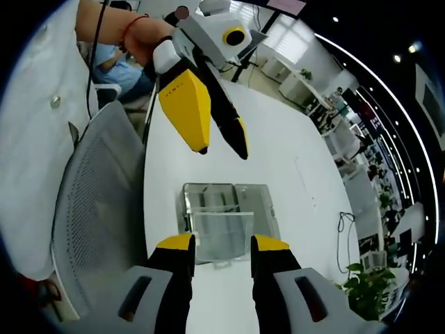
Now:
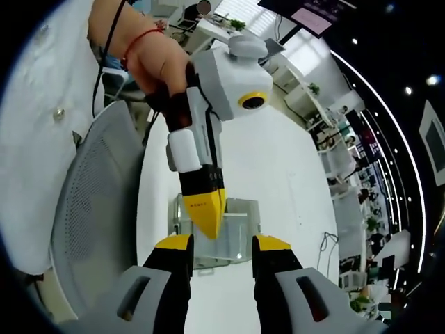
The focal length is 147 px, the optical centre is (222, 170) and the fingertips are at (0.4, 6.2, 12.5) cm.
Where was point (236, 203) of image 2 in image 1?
[246, 190]
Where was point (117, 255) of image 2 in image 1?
[126, 256]
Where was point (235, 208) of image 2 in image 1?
[244, 195]
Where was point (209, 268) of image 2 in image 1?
[225, 260]
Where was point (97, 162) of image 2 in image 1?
[98, 160]
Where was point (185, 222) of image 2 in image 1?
[195, 214]
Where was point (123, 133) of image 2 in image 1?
[122, 133]
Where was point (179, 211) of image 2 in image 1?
[187, 202]
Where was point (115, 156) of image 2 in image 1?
[116, 155]
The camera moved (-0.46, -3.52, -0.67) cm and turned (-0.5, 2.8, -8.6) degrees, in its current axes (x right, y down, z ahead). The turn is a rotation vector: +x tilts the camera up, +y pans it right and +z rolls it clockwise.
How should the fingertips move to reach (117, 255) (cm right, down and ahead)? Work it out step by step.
Same point in image 1: (126, 256)
Lens distortion: too large to triangulate
Depth by eye ≈ 19.4 cm
Right of the camera ≈ -20.4 cm
Down from the camera ≈ 16.6 cm
From the fingertips = (right, down, depth) − fingertips = (-20.4, 16.6, 19.4) − (0.4, 6.2, 12.5) = (-20.8, 10.4, 6.9) cm
Between the fingers? no
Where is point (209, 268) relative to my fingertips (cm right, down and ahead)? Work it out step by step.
Same point in image 1: (225, 260)
Lens distortion: too large to triangulate
Depth by eye ≈ 25.3 cm
Right of the camera ≈ -2.7 cm
Down from the camera ≈ 20.2 cm
From the fingertips = (right, down, depth) − fingertips = (-2.7, 20.2, 25.3) − (0.4, 6.2, 12.5) = (-3.1, 14.0, 12.8) cm
Between the fingers? no
